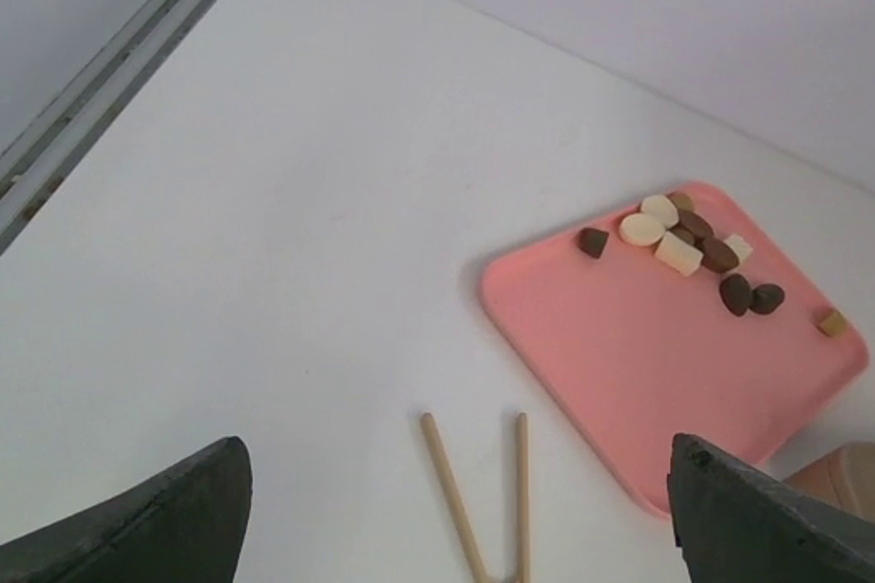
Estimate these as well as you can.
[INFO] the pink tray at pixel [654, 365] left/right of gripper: Right
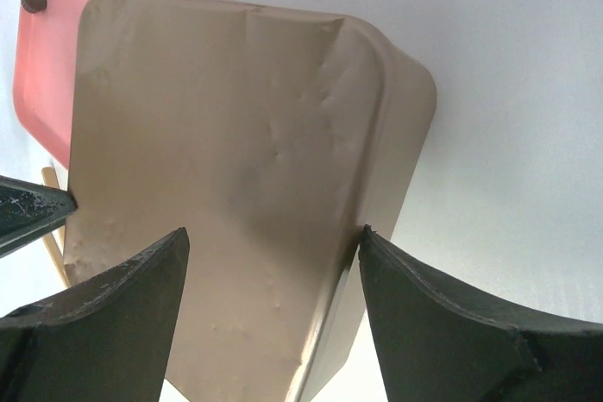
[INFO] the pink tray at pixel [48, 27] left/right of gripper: Left
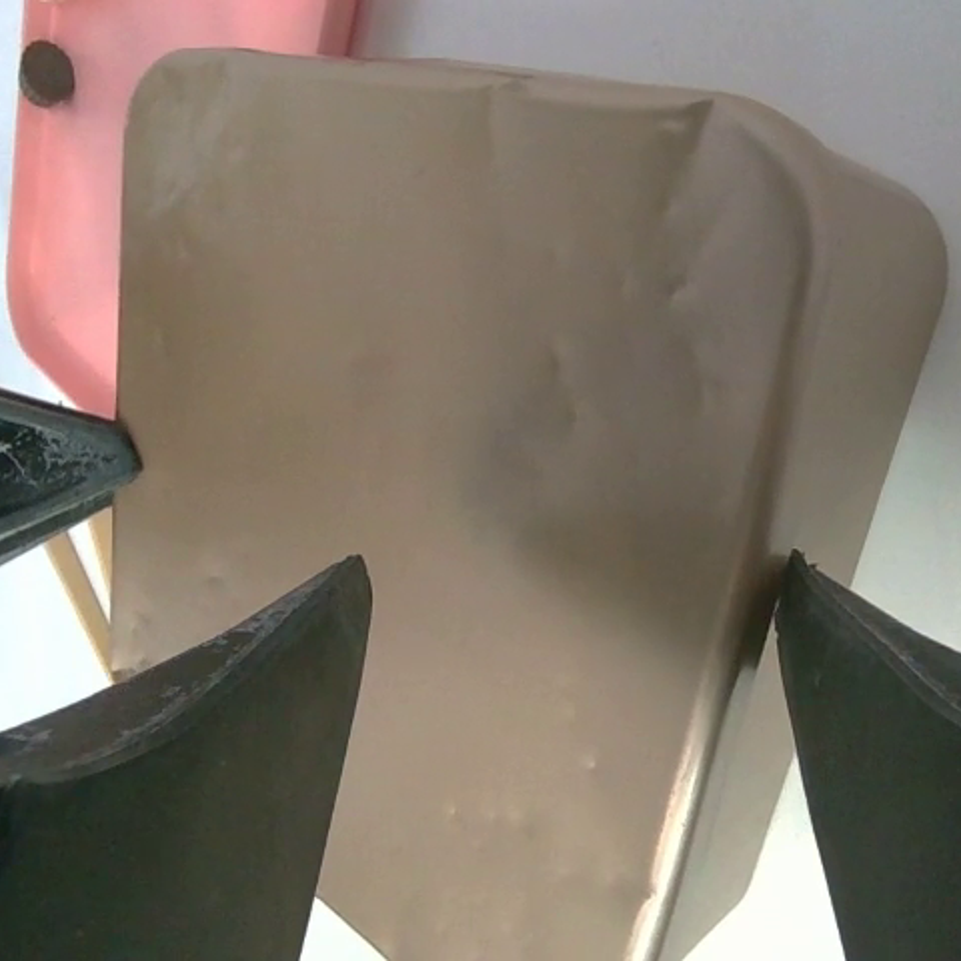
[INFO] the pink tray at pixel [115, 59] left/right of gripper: Left
